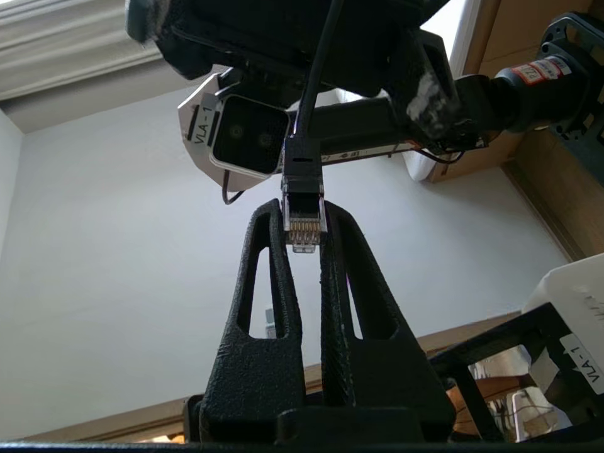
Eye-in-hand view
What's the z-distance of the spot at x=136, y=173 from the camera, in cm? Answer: 225.4
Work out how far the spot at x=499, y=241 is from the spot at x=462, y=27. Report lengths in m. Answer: 0.953
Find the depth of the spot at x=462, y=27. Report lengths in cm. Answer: 127.2
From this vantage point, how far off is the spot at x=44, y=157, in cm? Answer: 242.3
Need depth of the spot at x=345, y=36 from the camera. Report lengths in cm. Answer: 19.1
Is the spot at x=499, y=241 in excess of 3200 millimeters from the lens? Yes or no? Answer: no
